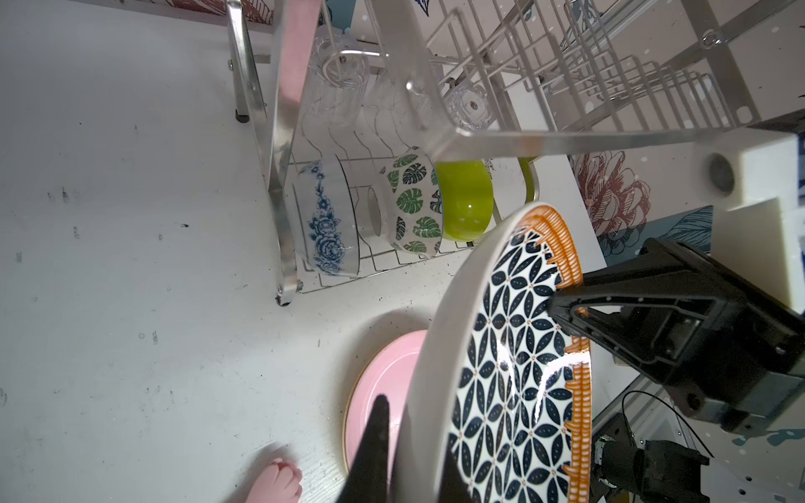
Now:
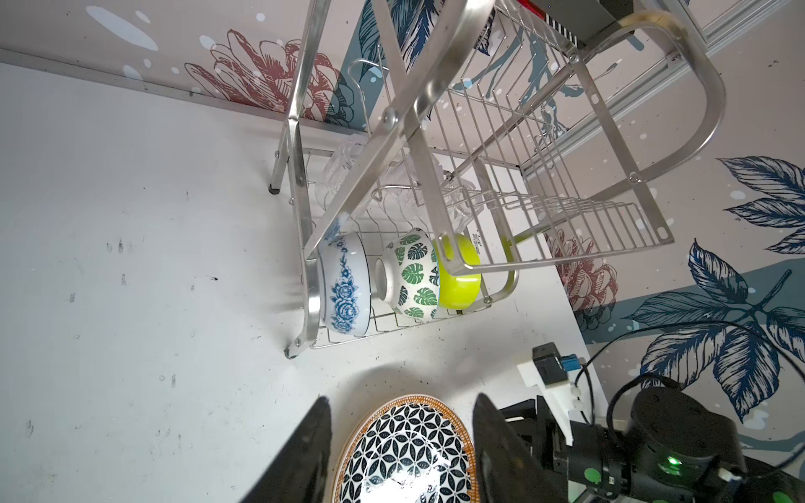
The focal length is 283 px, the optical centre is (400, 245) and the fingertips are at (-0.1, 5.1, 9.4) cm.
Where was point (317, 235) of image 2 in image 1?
[268, 151]
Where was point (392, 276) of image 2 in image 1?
[386, 207]
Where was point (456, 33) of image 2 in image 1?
out of view
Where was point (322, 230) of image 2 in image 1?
[268, 141]
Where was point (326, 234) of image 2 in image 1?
[280, 150]
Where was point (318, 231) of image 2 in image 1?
[267, 145]
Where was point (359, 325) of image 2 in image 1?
[348, 265]
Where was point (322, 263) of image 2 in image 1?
[295, 195]
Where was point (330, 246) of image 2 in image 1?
[303, 173]
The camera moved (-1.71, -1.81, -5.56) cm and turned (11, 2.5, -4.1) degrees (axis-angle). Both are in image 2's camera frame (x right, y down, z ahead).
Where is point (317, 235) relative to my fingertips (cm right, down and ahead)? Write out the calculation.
In image 1: (268, 151)
Lens distortion: small
Without the rotation = (268, 151) rotated by (-11, -2.5, 4.1) degrees = (264, 198)
Parallax in x = 264 - 317 = -53 px
Pixels from centre = 264 - 400 = -136 px
Depth = (focal length * move right - pixels from centre * move ahead) / parallax = (283 * (-1.71) - (-136) * (-5.56)) / (-53) = (-483.93 - 756.16) / (-53) = -1240.09 / (-53) = 23.4 cm
Right of the camera = (x - centre x) * depth / focal length = (317 - 400) * 23.4 / 283 = -6.9 cm
Down from the camera = (y - centre y) * depth / focal length = (235 - 245) * 23.4 / 283 = -0.8 cm
Offset = (right, down, depth) - fingertips = (-6.9, -0.8, 23.4) - (-0.1, 5.1, 9.4) = (-6.8, -5.9, 14.0) cm
Between the fingers? no
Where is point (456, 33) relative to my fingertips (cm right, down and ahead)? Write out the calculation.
In image 1: out of view, so can't triangulate
Depth: about 10.1 cm
Right of the camera: about 2.0 cm
Down from the camera: about -7.1 cm
Offset = (right, down, depth) - fingertips = (2.0, -7.1, 10.1) - (-0.1, 5.1, 9.4) = (2.1, -12.2, 0.7) cm
Between the fingers? no
